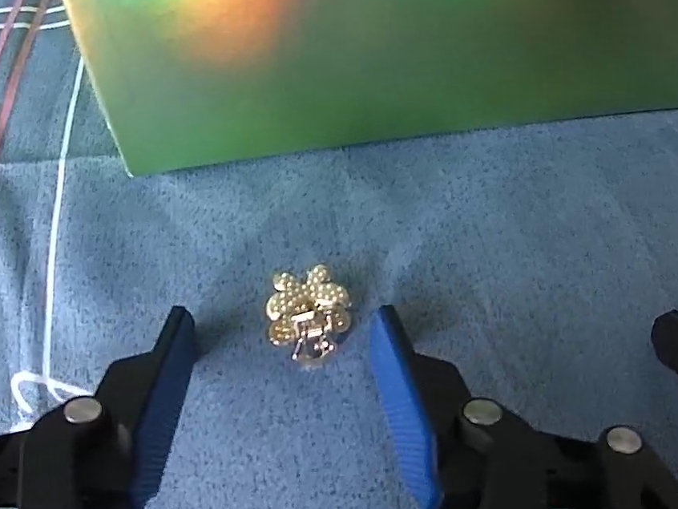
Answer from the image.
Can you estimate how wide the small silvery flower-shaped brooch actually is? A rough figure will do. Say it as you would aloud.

Two centimetres.

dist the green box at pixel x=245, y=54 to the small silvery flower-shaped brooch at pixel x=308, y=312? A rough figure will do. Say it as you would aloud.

Seven centimetres.

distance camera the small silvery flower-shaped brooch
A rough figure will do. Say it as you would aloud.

Twelve centimetres.

